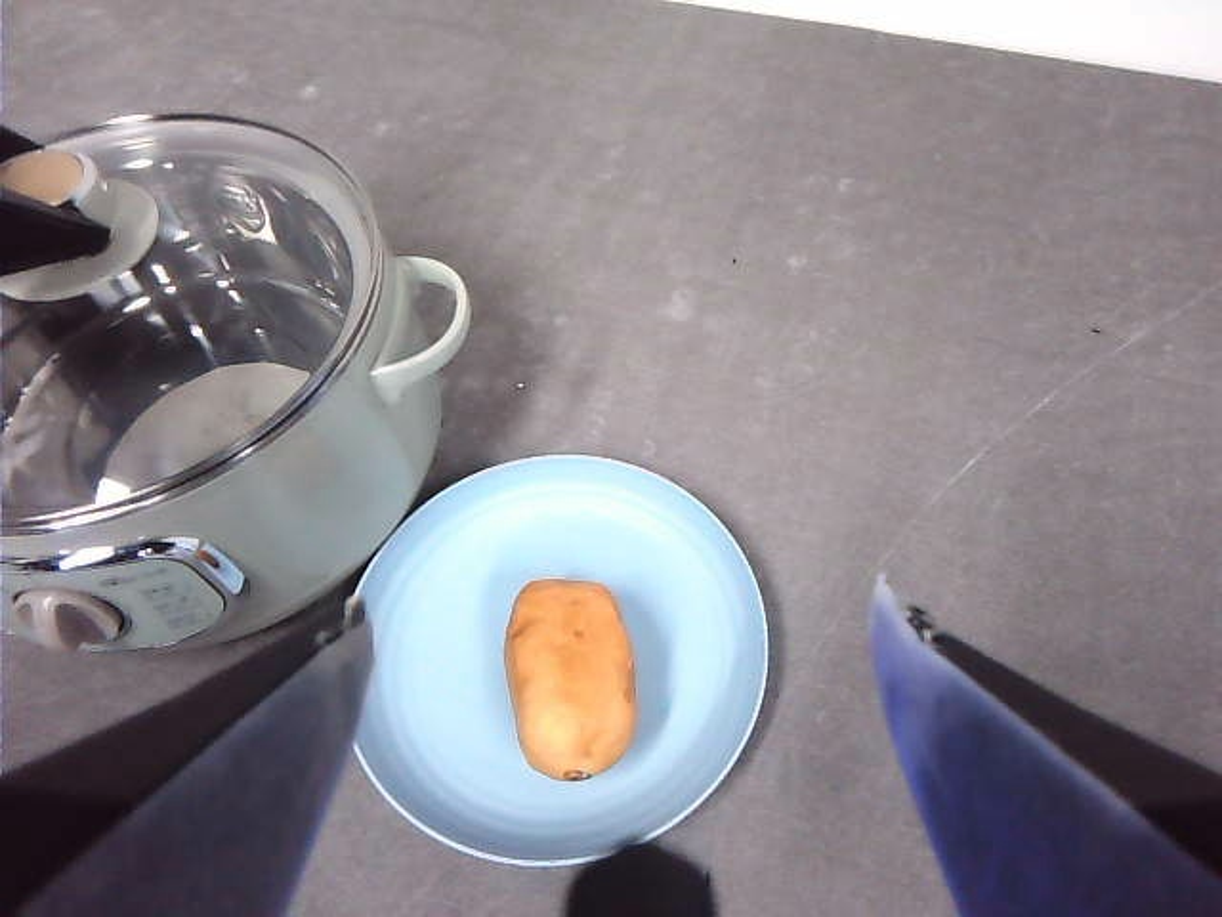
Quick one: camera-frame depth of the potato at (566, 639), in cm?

36.7

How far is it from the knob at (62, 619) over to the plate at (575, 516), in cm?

23.0

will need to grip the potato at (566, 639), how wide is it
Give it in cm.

5.2

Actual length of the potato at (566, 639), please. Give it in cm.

8.4

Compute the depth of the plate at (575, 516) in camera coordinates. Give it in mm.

456

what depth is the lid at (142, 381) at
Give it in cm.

48.8

